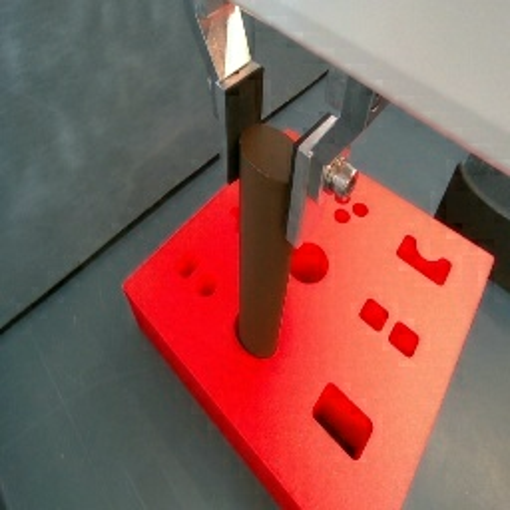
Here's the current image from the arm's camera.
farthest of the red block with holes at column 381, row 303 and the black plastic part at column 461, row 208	the black plastic part
